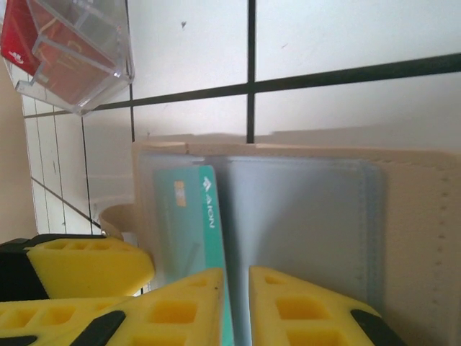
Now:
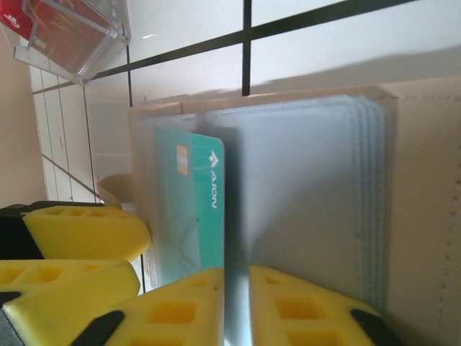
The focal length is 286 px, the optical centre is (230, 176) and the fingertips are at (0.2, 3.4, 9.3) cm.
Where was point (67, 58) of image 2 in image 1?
[68, 92]
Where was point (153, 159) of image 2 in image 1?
[157, 193]
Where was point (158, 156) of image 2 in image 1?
[163, 190]
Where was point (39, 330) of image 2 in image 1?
out of view
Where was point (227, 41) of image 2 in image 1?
[232, 91]
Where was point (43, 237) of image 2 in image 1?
[47, 273]
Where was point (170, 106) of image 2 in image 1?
[175, 145]
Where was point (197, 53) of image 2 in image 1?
[202, 98]
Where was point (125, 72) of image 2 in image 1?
[128, 107]
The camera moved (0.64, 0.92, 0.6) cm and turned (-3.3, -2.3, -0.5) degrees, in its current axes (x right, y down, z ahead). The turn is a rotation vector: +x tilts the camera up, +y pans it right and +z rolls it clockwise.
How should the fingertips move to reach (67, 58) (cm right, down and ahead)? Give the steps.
Same point in image 1: (68, 92)
Lens distortion: small
With the camera's turn undone = (68, 92) rotated by (3.3, 2.3, 0.5) degrees = (81, 74)
Parallax in y = 74 - 58 = 16 px
Pixels from centre = 74 - 176 = -102 px
Depth = (focal length * move down - pixels from centre * move ahead) / parallax = (286 * 0.92 - (-102) * 0.6) / 16 = (263.12 - (-61.2)) / 16 = 324.32 / 16 = 20.3 cm
Right of the camera: about -11.8 cm
Down from the camera: about -8.4 cm
Offset = (right, down, depth) - fingertips = (-11.8, -8.4, 20.3) - (0.2, 3.4, 9.3) = (-12.0, -11.8, 11.0) cm
Would closing now pinch that exact spot? no
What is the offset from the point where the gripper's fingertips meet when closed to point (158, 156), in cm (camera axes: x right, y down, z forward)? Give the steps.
Same point in image 1: (163, 190)
Lens distortion: small
With the camera's turn undone = (163, 190) rotated by (3.3, 2.3, 0.5) degrees = (175, 173)
Parallax in x = 175 - 158 = 17 px
Pixels from centre = 175 - 230 = -55 px
Depth = (focal length * move right - pixels from centre * move ahead) / parallax = (286 * 0.64 - (-55) * 0.6) / 17 = (183.04 - (-33)) / 17 = 216.04 / 17 = 12.7 cm
Right of the camera = (x - centre x) * depth / focal length = (158 - 230) * 12.7 / 286 = -3.2 cm
Down from the camera = (y - centre y) * depth / focal length = (156 - 176) * 12.7 / 286 = -0.9 cm
Offset = (right, down, depth) - fingertips = (-3.2, -0.9, 12.7) - (0.2, 3.4, 9.3) = (-3.4, -4.3, 3.4) cm
Would closing now pinch that exact spot? no
